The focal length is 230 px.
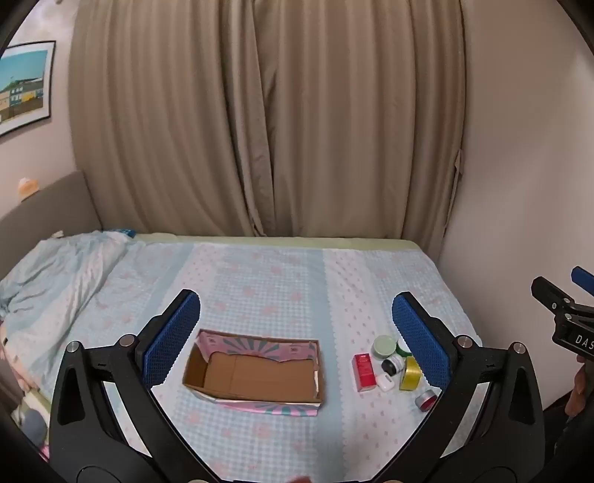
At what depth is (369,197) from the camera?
94.4cm

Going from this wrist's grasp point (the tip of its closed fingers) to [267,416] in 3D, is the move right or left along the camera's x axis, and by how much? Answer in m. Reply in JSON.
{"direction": "left", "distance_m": 0.064}

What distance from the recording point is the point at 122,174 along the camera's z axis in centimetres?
92.9

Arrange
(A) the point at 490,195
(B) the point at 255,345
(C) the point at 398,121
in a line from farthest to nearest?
1. (C) the point at 398,121
2. (A) the point at 490,195
3. (B) the point at 255,345

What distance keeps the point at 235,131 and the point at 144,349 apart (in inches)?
37.14

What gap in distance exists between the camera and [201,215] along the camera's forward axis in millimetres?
1015

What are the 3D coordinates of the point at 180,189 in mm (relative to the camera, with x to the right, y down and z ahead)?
(-545, -193, 967)

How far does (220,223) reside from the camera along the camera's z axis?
105.8cm

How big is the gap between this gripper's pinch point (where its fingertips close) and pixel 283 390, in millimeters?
479

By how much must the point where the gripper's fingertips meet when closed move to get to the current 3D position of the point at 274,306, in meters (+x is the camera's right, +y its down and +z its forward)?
(-0.071, 0.209, 0.575)

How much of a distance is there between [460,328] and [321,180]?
2.631ft

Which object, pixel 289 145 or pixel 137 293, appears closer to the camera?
pixel 137 293

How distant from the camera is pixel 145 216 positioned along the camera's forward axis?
3.482ft

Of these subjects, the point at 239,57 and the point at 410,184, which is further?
the point at 410,184

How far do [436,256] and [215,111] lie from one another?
123.6cm

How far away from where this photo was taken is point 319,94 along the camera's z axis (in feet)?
2.579

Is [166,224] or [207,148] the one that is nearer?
[207,148]

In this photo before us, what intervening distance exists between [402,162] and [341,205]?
334 mm

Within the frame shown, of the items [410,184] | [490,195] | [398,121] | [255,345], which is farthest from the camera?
[410,184]

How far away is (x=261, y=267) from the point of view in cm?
87.6

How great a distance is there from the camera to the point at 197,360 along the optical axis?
18.50 inches

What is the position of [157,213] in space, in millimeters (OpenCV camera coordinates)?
(-727, -88, 1033)

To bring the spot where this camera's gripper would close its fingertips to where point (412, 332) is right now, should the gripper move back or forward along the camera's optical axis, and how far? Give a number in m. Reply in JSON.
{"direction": "back", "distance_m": 0.039}

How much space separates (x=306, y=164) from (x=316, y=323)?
0.637 metres

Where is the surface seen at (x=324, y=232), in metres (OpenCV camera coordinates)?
(0.129, 0.007, 1.056)

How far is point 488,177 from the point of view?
2.079 ft

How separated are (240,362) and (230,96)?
964 millimetres
